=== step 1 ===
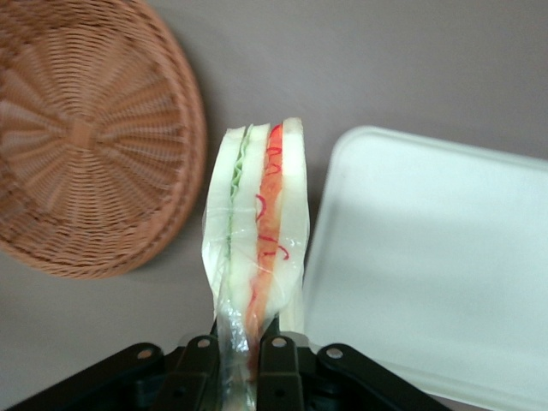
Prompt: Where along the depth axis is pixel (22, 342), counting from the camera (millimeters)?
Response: 437

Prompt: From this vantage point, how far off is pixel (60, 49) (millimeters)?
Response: 337

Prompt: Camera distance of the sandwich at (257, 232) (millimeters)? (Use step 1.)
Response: 141

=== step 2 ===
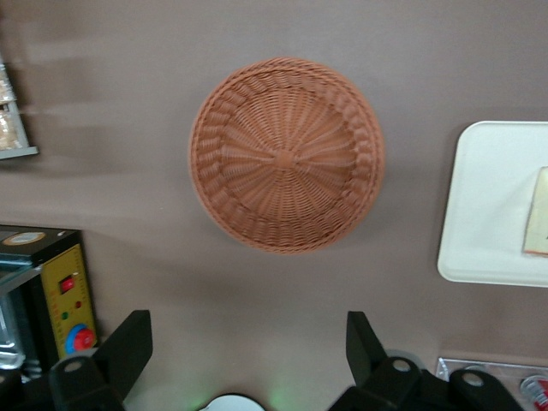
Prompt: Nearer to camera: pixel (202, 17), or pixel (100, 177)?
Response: pixel (202, 17)

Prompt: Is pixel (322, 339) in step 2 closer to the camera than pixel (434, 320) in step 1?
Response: No.

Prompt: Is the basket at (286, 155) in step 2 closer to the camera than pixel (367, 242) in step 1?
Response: No.

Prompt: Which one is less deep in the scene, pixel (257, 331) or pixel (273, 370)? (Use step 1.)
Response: pixel (273, 370)

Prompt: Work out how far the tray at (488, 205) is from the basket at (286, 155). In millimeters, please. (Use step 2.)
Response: 332

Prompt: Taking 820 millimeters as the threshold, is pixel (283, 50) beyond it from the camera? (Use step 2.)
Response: No.

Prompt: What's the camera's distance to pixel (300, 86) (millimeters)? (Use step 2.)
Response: 494

